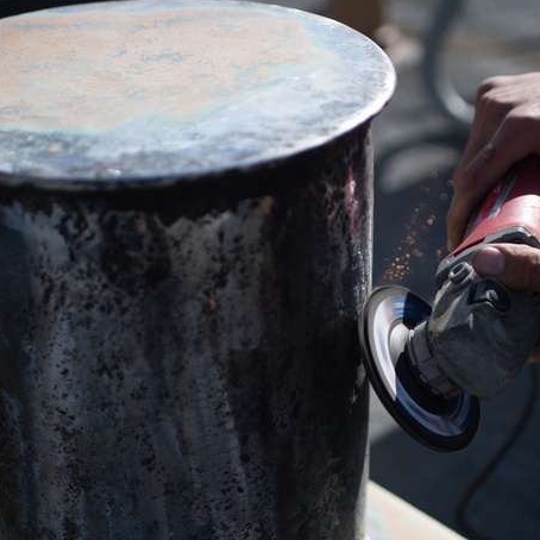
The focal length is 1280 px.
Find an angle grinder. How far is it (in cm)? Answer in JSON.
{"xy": [464, 319], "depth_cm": 77.8}
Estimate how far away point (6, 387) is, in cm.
76.0
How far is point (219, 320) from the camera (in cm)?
72.5
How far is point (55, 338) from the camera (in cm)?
72.4
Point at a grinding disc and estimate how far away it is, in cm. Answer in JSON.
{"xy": [402, 376], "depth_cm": 82.3}
